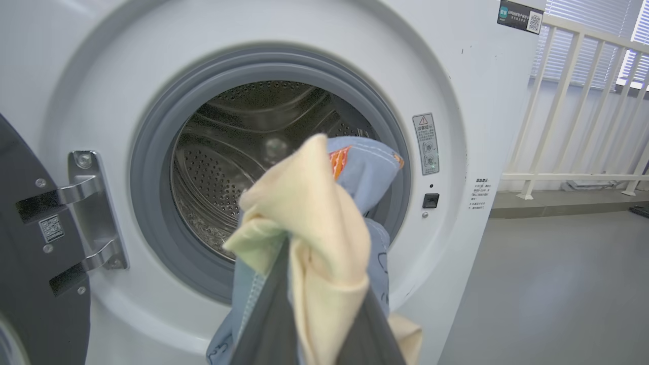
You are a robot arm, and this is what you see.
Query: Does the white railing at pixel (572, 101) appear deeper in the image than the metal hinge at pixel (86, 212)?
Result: yes
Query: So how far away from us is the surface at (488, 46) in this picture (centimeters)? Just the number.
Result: 26.0
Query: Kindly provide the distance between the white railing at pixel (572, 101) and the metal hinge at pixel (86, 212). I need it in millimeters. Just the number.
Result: 1785
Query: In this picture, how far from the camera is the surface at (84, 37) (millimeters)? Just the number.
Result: 186
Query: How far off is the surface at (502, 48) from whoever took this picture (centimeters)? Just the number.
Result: 26.5
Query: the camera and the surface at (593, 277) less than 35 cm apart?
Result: no
